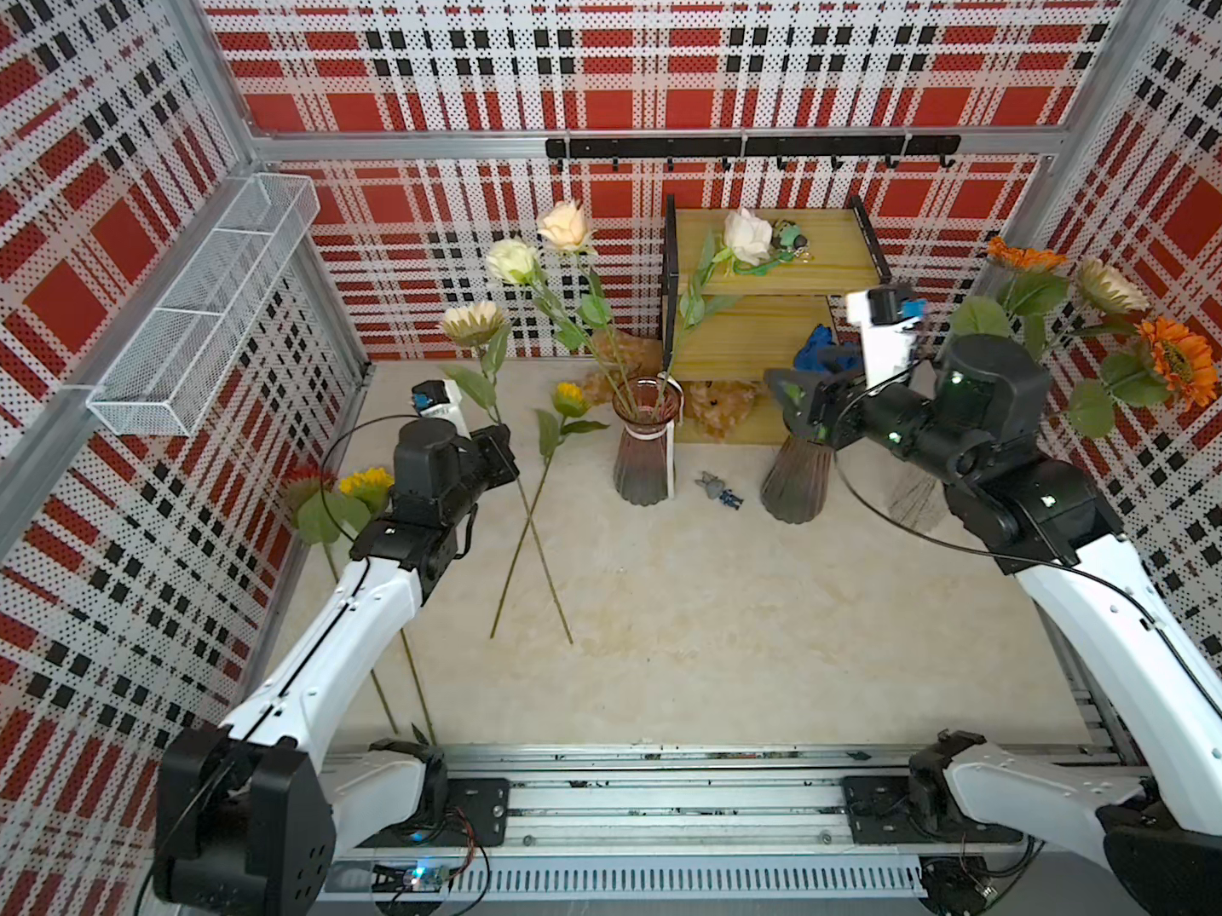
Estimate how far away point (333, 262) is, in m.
1.105
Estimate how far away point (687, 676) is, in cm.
86.5
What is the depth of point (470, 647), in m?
0.891
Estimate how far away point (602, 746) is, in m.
0.817
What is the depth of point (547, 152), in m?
0.905
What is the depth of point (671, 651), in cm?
88.1
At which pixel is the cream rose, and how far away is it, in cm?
(567, 224), 78.3 cm
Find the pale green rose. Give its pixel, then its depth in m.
(511, 260), 0.800 m
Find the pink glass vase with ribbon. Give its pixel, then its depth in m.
(648, 407), 0.939 m
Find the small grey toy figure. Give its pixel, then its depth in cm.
(714, 484), 102.8 cm
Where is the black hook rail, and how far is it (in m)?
(560, 147), 0.901 m
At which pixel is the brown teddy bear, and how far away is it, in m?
(711, 405), 1.062 m
